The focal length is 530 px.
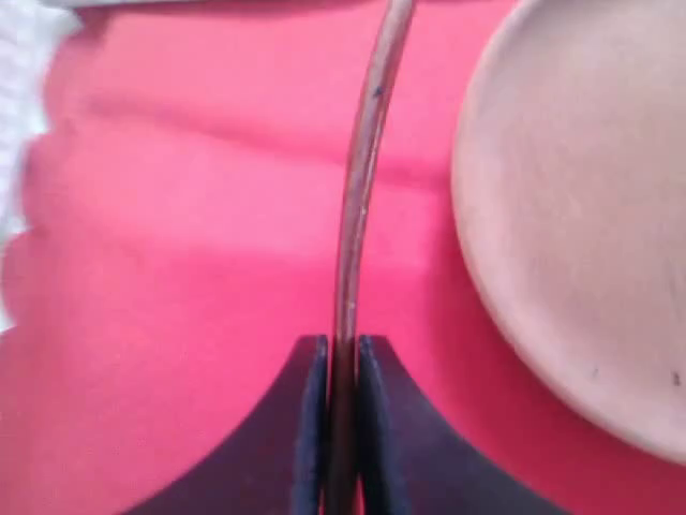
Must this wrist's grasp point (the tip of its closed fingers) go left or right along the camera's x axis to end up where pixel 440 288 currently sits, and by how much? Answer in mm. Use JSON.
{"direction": "right", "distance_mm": 29}

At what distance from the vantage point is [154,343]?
0.566 ft

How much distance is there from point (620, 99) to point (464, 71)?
46 millimetres

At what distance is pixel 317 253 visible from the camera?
0.168 metres

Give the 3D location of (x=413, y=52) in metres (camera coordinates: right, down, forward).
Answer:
(0.023, -0.058, 0.171)

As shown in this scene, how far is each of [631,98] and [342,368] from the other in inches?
4.73

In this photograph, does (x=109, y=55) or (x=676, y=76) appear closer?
(x=676, y=76)

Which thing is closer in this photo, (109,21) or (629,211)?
(629,211)

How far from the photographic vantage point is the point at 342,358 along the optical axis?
10.2cm

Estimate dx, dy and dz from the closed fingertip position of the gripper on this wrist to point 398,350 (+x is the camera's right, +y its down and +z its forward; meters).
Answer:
(0.016, 0.004, 0.042)

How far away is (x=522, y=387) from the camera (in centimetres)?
15.6

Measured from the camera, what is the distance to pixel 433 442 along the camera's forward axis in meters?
0.074

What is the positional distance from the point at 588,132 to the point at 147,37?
147 mm

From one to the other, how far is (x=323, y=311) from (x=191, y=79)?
9.0 centimetres

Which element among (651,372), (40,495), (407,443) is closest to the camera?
(407,443)

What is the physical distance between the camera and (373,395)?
88mm

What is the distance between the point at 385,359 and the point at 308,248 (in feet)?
0.230

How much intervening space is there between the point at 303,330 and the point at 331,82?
81 mm

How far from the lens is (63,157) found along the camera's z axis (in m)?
0.183

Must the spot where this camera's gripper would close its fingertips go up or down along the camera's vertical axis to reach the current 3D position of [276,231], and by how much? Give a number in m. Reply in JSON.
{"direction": "up", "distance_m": 0.033}

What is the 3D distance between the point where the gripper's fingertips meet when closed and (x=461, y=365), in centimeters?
5.3

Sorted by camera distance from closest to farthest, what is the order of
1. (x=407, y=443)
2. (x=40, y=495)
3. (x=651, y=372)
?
(x=407, y=443)
(x=651, y=372)
(x=40, y=495)

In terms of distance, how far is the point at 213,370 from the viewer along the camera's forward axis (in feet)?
0.554

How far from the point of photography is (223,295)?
0.561 ft

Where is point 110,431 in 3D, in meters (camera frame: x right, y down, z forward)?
(-0.074, 0.063, 0.171)

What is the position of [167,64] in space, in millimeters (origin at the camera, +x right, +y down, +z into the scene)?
(-59, -57, 181)

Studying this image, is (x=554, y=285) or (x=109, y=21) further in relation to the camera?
(x=109, y=21)
